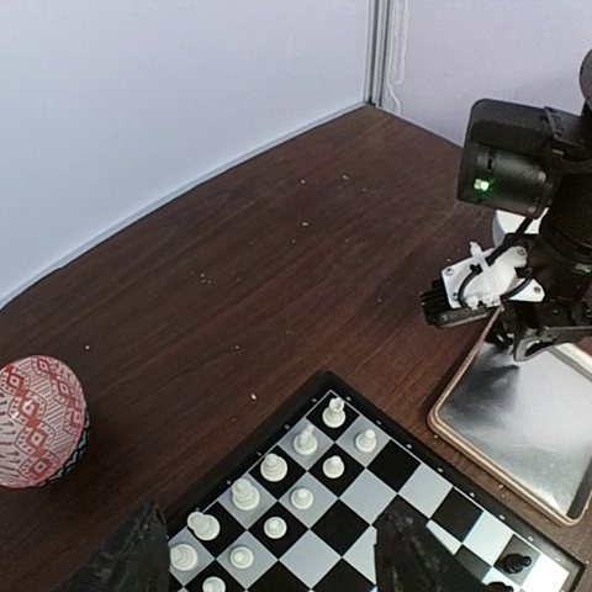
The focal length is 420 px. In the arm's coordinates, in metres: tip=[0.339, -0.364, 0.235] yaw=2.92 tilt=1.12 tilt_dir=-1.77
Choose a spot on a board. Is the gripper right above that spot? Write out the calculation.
Board: at (323, 554)
Going straight down, the gripper lands at: (286, 573)
Offset right in the image ≈ 0.027 m
Offset up in the image ≈ 0.013 m
Image right, in the arm's axes = (cos(yaw), sin(yaw)) = (cos(2.92), sin(2.92)) = (-0.976, 0.220)
Image up, in the arm's axes = (-sin(yaw), cos(yaw)) = (-0.220, -0.976)
Move = offset right × image right + offset up × image up = 0.027 × (-0.976, 0.220) + 0.013 × (-0.220, -0.976) = (-0.029, -0.007) m
New position = tip + move = (0.339, -0.364) + (-0.029, -0.007) = (0.310, -0.371) m
Distance to move = √((-0.029)² + (-0.007)²) = 0.030 m
Lined up (within 0.02 m)? 0.030 ≥ 0.02, so no
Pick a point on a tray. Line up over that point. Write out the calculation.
Tray: at (537, 419)
Going straight down, the gripper lands at: (286, 573)
Offset right in the image ≈ 0.231 m
Offset up in the image ≈ 0.106 m
Image right, in the arm's axes = (cos(yaw), sin(yaw)) = (cos(2.92), sin(2.92)) = (-0.976, 0.220)
Image up, in the arm's axes = (-sin(yaw), cos(yaw)) = (-0.220, -0.976)
Move = offset right × image right + offset up × image up = 0.231 × (-0.976, 0.220) + 0.106 × (-0.220, -0.976) = (-0.249, -0.053) m
New position = tip + move = (0.339, -0.364) + (-0.249, -0.053) = (0.090, -0.417) m
Distance to move = √((-0.249)² + (-0.053)²) = 0.255 m
Lined up to begin with (within 0.02 m)? 0.255 ≥ 0.02, so no
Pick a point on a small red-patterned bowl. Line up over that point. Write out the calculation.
Small red-patterned bowl: at (30, 416)
Going straight down, the gripper lands at: (286, 573)
Offset right in the image ≈ -0.234 m
Offset up in the image ≈ 0.116 m
Image right, in the arm's axes = (cos(yaw), sin(yaw)) = (cos(2.92), sin(2.92)) = (-0.976, 0.220)
Image up, in the arm's axes = (-sin(yaw), cos(yaw)) = (-0.220, -0.976)
Move = offset right × image right + offset up × image up = -0.234 × (-0.976, 0.220) + 0.116 × (-0.220, -0.976) = (0.203, -0.165) m
New position = tip + move = (0.339, -0.364) + (0.203, -0.165) = (0.542, -0.529) m
Distance to move = √(0.203² + (-0.165)²) = 0.262 m
Lined up to begin with (within 0.02 m)? 0.262 ≥ 0.02, so no
